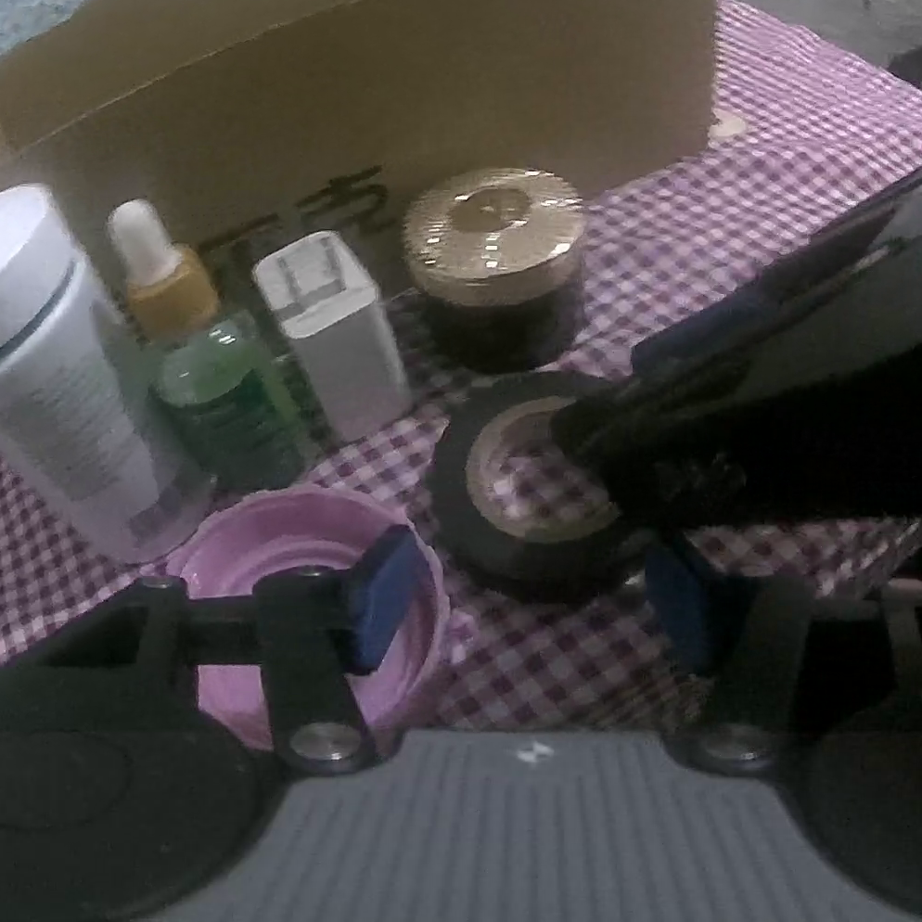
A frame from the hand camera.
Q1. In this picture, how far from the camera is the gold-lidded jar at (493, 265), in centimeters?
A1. approximately 18.8 cm

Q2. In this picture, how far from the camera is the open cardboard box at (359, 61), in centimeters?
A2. approximately 17.7 cm

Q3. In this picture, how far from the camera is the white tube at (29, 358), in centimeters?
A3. approximately 12.3 cm

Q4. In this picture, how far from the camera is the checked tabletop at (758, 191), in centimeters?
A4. approximately 26.9 cm

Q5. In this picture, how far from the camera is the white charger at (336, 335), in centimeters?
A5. approximately 17.7 cm

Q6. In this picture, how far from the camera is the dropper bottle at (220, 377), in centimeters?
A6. approximately 16.0 cm

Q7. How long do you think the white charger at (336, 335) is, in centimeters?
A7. approximately 6.2 cm

